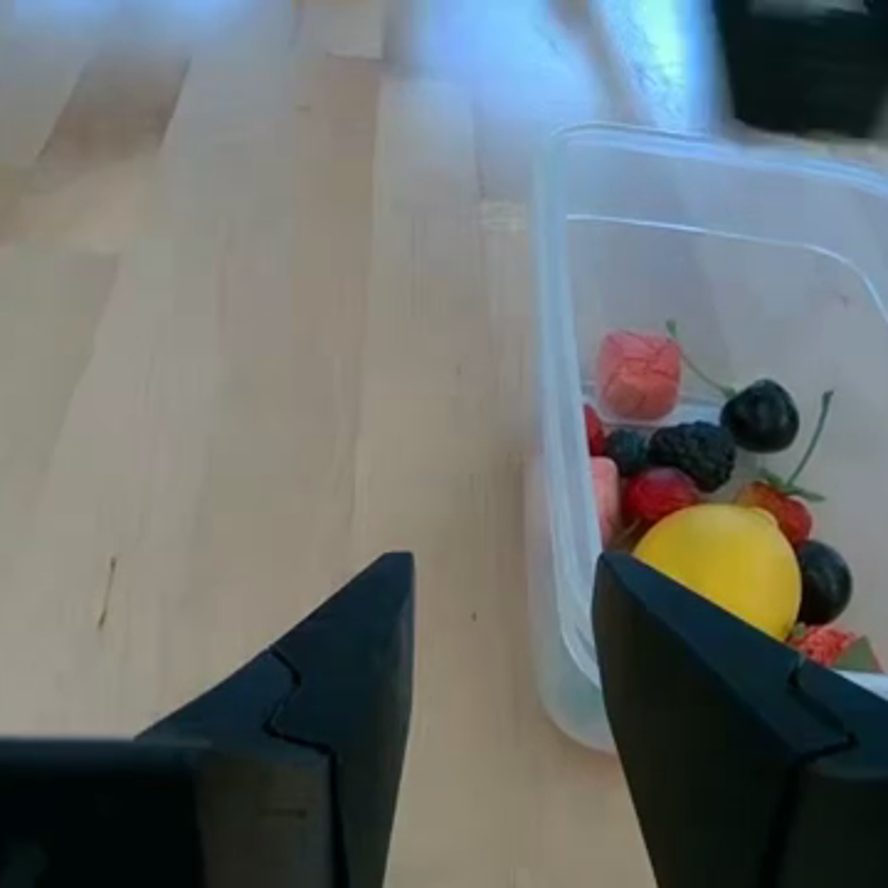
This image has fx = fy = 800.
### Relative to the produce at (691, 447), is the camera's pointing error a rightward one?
no

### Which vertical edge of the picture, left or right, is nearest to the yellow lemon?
right

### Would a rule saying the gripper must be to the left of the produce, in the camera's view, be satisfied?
yes

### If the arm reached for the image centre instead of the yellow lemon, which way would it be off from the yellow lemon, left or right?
left

